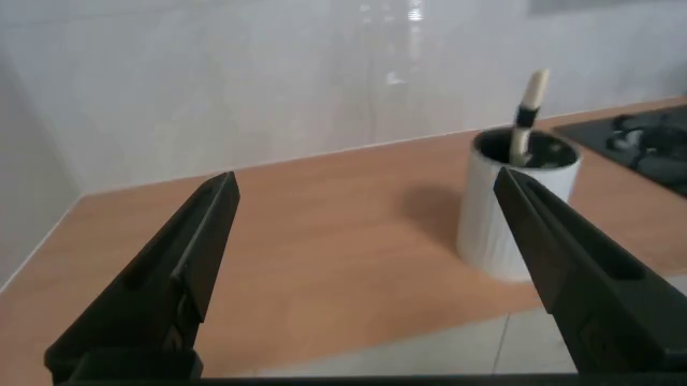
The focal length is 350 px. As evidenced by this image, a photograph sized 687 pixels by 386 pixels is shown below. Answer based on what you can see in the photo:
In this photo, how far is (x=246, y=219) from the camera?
0.730 metres

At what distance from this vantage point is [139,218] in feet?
2.500

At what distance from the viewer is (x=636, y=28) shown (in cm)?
96.3

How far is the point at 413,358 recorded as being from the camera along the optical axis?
0.548 metres

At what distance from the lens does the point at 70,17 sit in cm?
71.5

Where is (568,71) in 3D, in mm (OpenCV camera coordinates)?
(652, -358, 990)

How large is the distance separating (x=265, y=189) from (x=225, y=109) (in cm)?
22.8

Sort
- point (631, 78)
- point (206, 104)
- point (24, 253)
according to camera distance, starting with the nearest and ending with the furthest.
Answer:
point (24, 253) < point (206, 104) < point (631, 78)

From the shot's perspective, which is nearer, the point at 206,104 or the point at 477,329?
the point at 477,329

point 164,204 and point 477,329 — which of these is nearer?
point 477,329

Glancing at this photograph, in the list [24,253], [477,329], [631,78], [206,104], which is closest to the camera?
[477,329]

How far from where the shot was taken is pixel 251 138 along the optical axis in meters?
0.925

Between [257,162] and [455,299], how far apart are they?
0.642m

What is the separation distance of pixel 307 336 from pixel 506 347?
358mm

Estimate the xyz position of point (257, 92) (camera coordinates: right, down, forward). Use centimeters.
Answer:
(-20.1, -25.5, 86.1)

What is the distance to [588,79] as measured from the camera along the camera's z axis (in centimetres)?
102.2

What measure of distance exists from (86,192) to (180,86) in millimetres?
368

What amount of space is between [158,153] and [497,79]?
92.4 centimetres

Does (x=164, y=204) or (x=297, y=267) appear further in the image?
(x=164, y=204)

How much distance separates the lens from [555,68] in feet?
3.197

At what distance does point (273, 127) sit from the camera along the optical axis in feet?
3.007

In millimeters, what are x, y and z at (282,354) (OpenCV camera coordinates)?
(-76, 211, 470)

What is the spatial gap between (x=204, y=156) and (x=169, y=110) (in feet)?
0.455
